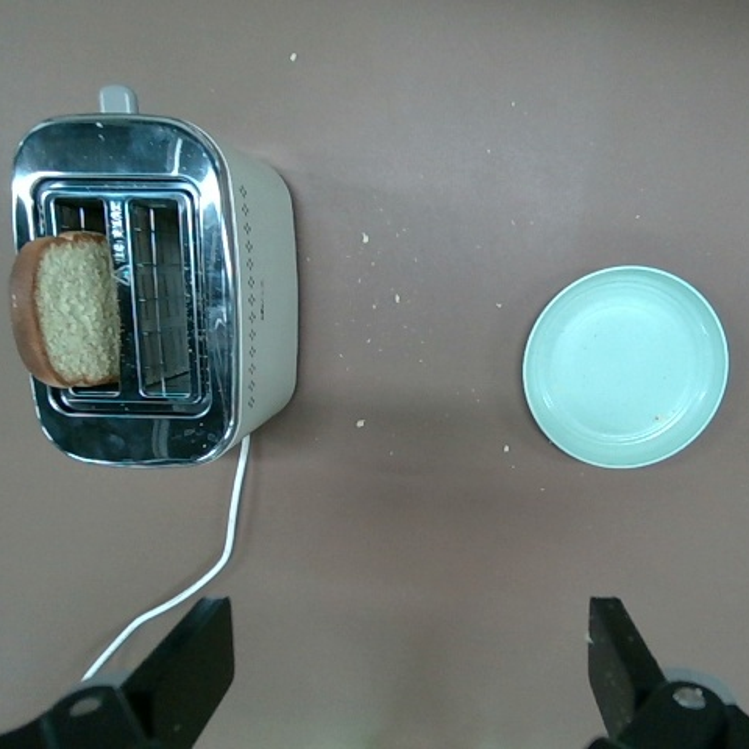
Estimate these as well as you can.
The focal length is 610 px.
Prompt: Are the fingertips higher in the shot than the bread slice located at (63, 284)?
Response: no

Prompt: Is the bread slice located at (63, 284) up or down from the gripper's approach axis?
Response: up

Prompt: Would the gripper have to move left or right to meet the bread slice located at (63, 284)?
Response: left

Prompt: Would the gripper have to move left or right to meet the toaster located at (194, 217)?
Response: left

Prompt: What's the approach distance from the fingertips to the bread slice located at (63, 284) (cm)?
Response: 23.8 cm

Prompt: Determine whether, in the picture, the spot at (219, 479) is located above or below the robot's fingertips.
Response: above

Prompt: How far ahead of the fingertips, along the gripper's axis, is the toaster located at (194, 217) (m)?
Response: 0.257 m

